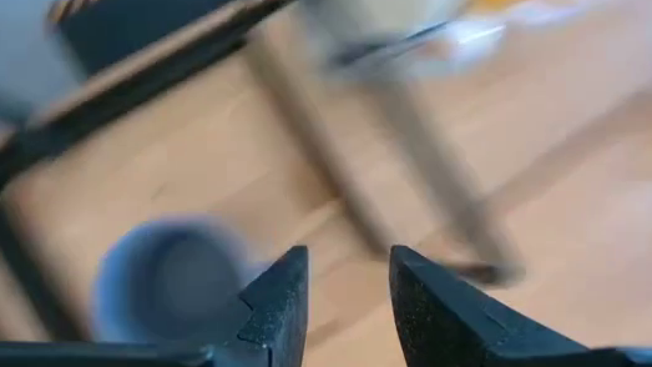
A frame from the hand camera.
What's the depth to the spot at x=178, y=0?
A: 61.5 centimeters
B: 31.8 centimeters

B

Report the point-to-point distance between the spot at x=349, y=351 and the spot at x=643, y=8.
A: 18.0 centimeters
B: 37.1 centimeters

B

The spot at x=643, y=8 is how far from the camera?
A: 34.3 centimeters
B: 71.1 centimeters

A

Work out how far the spot at x=121, y=301 is from the camera's viewpoint.
A: 45.8 centimeters
B: 22.5 centimeters

B

